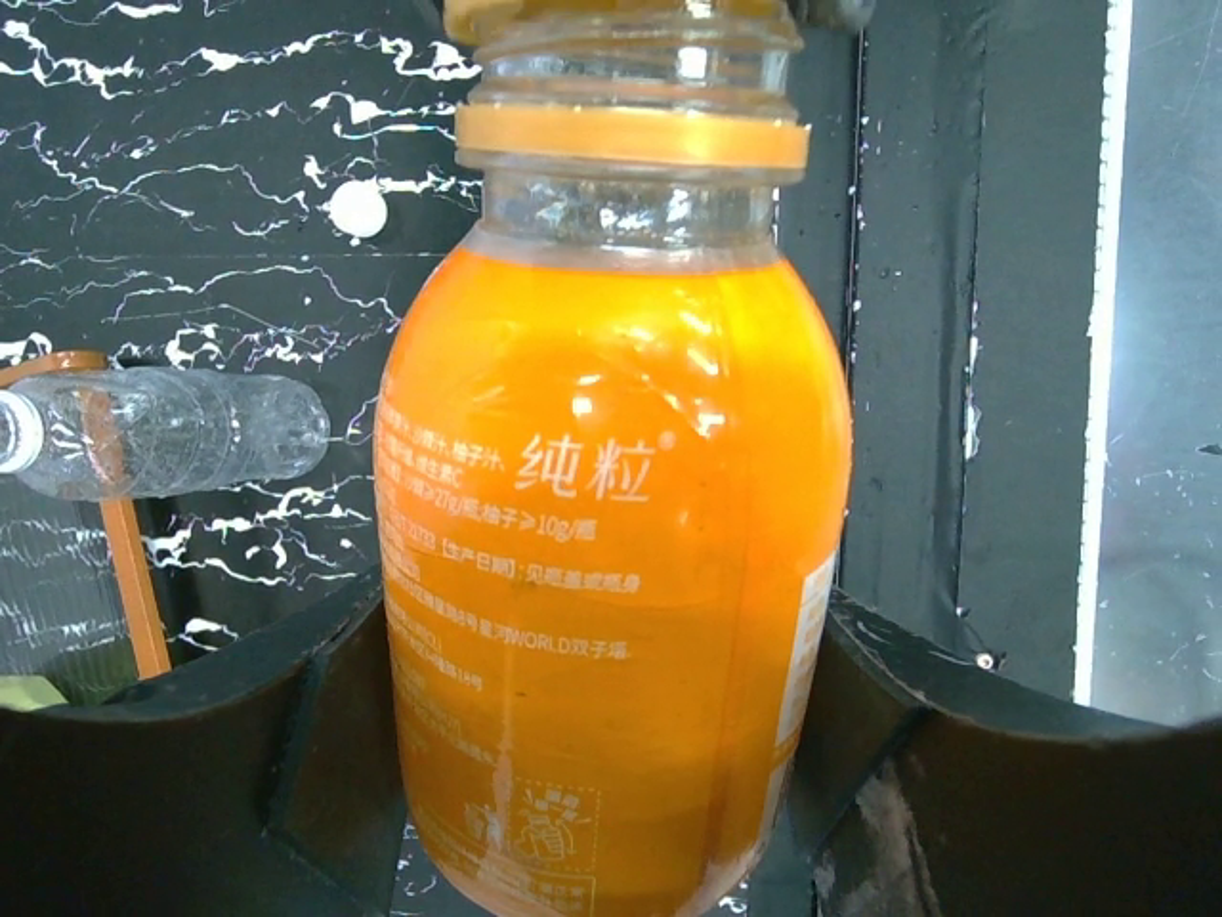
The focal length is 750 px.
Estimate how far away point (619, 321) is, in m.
0.075
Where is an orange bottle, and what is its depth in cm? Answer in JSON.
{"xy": [615, 459], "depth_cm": 7.4}
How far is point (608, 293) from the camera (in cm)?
7.6
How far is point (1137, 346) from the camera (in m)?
0.377
